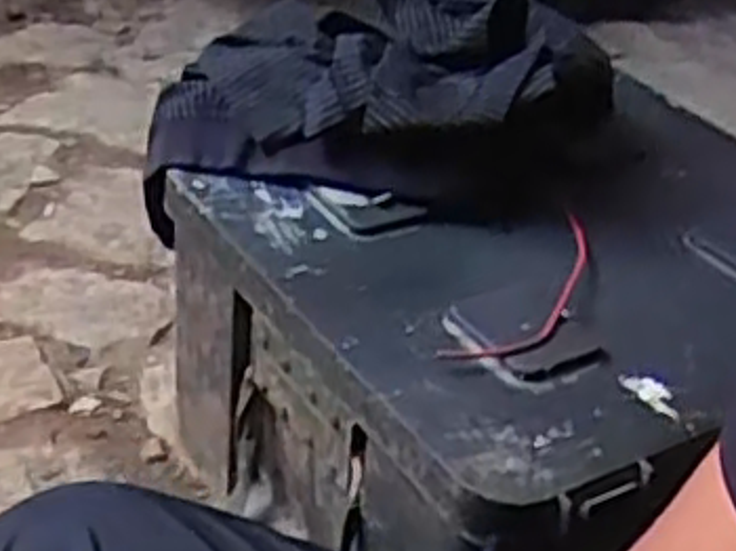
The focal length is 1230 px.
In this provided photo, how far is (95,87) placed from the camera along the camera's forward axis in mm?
1413

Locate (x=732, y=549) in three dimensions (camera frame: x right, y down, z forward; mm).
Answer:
(105, 79, 360)

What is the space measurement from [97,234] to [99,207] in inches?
1.92

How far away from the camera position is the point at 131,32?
1569 millimetres

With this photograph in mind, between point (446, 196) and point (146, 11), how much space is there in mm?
983

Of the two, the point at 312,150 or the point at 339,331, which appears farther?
the point at 312,150

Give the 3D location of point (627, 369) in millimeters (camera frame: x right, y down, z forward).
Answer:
(131, 47, 630)

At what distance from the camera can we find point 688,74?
163.3 centimetres

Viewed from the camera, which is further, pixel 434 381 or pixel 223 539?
pixel 434 381

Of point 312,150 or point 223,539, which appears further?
point 312,150

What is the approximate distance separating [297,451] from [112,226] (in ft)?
1.604

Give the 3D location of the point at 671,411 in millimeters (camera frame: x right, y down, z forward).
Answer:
(147, 66, 606)

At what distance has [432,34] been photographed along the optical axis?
781mm

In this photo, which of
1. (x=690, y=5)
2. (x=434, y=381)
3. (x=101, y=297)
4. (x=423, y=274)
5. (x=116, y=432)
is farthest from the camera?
(x=690, y=5)

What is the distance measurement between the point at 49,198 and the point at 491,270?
63.0cm

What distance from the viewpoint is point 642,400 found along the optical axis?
24.13 inches

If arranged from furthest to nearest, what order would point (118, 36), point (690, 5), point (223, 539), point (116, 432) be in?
1. point (690, 5)
2. point (118, 36)
3. point (116, 432)
4. point (223, 539)

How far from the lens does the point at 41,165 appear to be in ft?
4.068

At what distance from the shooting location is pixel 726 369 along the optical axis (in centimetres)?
62.8

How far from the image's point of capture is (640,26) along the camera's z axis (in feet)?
5.516

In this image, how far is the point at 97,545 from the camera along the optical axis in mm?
435

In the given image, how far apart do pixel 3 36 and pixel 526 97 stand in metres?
1.002
